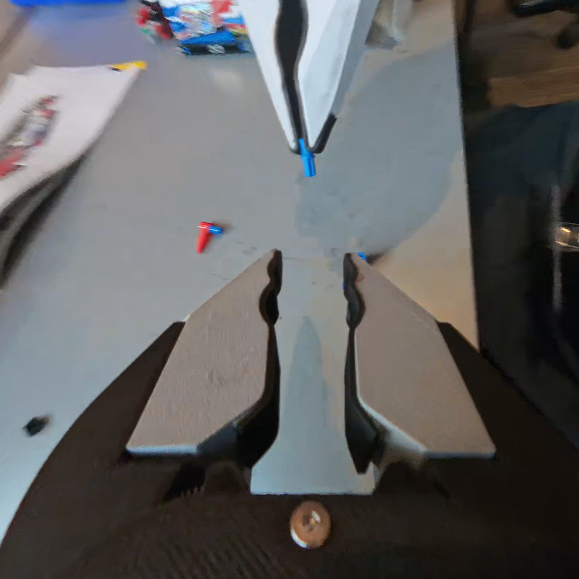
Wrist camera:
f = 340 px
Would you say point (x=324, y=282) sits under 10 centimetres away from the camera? nope
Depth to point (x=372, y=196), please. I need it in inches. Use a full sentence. Measured from the camera, point (x=372, y=196) is 8.2 inches away.
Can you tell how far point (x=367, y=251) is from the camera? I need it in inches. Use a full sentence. The z-distance from the camera to point (x=367, y=251) is 7.7 inches.
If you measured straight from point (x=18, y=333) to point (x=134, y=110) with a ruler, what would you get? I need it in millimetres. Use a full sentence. Point (x=18, y=333) and point (x=134, y=110) are 222 millimetres apart.
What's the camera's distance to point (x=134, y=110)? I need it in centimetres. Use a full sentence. Point (x=134, y=110) has a depth from the camera of 33.7 centimetres.
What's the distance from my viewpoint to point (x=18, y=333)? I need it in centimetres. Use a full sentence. The estimated depth of point (x=18, y=333) from the camera is 26.1 centimetres.
